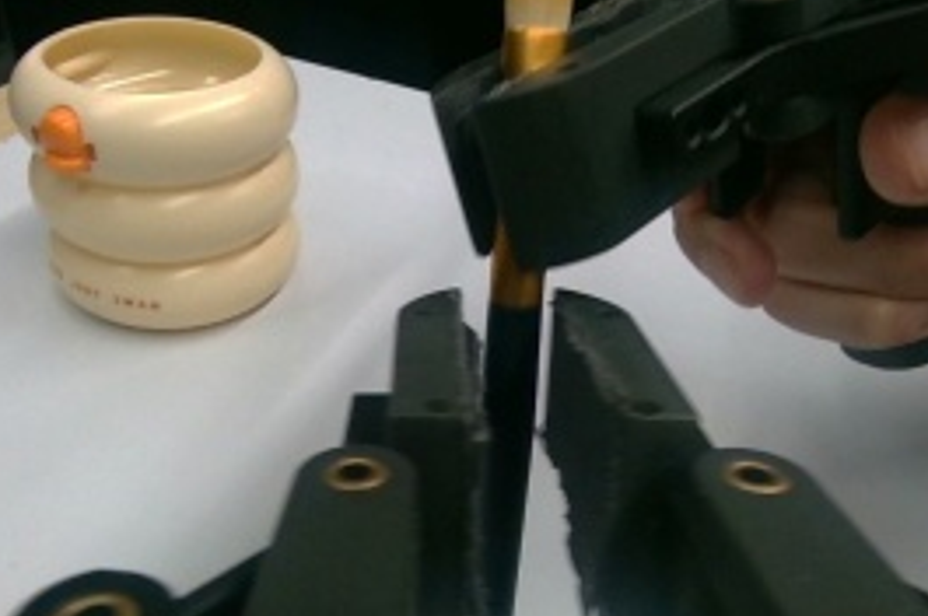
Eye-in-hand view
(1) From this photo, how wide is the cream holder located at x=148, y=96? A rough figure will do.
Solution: 4 inches
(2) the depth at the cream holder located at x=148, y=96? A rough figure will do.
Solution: 10 inches
